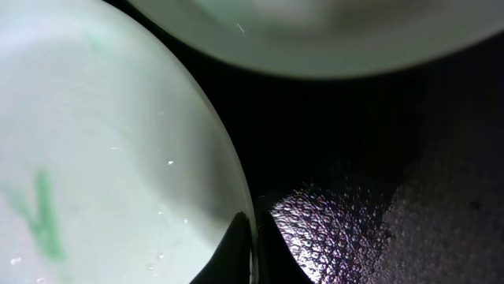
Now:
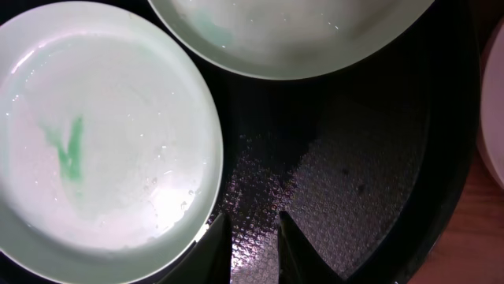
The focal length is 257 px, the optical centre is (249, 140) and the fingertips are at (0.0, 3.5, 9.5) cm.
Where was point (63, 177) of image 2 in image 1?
[42, 256]
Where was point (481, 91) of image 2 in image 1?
out of view
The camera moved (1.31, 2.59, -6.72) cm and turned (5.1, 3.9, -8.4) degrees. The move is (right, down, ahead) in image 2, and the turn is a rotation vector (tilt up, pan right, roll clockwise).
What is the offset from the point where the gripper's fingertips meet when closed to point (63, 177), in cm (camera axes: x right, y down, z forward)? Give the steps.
In image 1: (42, 256)
Lens distortion: small
Without the rotation = (42, 256) rotated by (-5.1, -3.9, 8.4) degrees = (-17, 256)
Disparity in x = -17 − 63 = -80 px
Pixels from centre = -17 − 249 = -266 px
Depth = (focal length × move right − pixels from centre × move ahead) ÷ disparity = (257 × 1.31 − (-266) × (-6.72)) ÷ (-80) = (336.67 − 1787.52) ÷ (-80) = -1450.85 ÷ (-80) = 18.1 cm
Right of the camera ≈ -13.3 cm
Down from the camera ≈ 2.6 cm
From the fingertips = (right, down, depth) − fingertips = (-13.3, 2.6, 18.1) − (0.0, 3.5, 9.5) = (-13.3, -0.9, 8.6) cm
Between the fingers? no
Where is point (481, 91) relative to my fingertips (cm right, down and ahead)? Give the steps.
In image 1: out of view, so can't triangulate
Estimated depth ≈ 14.8 cm
Right of the camera ≈ 13.6 cm
Down from the camera ≈ -2.9 cm
From the fingertips = (right, down, depth) − fingertips = (13.6, -2.9, 14.8) − (0.0, 3.5, 9.5) = (13.6, -6.4, 5.3) cm
Between the fingers? no
